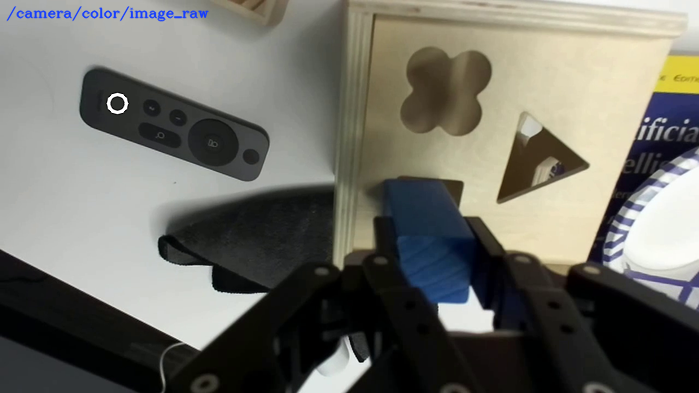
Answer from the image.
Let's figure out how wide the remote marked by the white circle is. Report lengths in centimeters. 4.8 centimeters
